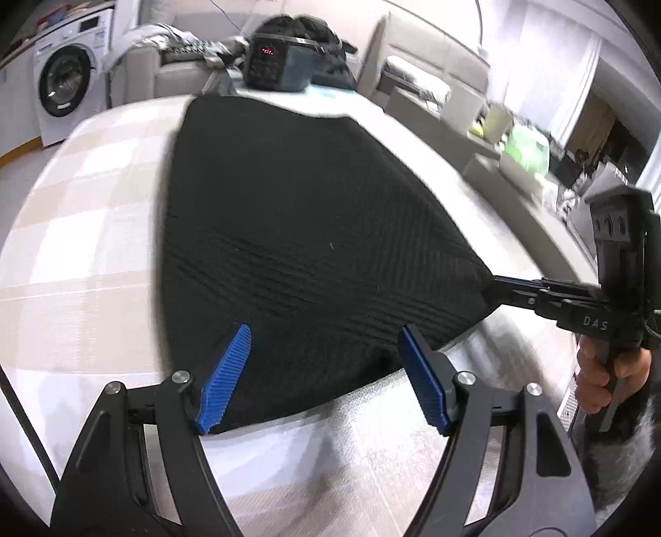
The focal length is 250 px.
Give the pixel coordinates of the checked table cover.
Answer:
[78,231]

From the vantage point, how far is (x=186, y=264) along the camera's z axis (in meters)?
0.162

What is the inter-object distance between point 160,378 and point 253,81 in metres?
1.054

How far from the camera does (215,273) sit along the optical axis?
16.5 centimetres

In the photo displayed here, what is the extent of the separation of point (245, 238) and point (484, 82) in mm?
4278

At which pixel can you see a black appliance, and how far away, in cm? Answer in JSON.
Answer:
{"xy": [276, 65], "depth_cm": 74.4}

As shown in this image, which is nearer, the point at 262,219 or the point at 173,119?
the point at 262,219

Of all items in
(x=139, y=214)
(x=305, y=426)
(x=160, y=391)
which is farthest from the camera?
(x=139, y=214)

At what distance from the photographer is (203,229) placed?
0.605 ft

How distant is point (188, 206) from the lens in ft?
0.639

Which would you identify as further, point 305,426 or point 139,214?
point 139,214

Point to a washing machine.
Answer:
(65, 82)

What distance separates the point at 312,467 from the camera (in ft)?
0.394

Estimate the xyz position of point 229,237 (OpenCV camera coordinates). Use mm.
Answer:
(-73, -18, 185)

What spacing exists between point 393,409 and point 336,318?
82mm

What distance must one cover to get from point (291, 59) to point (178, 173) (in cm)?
85.3

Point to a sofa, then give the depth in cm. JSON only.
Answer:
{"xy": [173, 70], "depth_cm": 98.6}

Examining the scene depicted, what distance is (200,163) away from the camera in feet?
0.769

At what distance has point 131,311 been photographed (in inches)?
5.75

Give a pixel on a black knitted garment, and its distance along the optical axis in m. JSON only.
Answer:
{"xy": [296, 231], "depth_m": 0.208}

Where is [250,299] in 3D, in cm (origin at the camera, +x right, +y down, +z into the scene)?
(-4.9, 2.5, 16.2)

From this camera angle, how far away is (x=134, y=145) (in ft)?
0.876
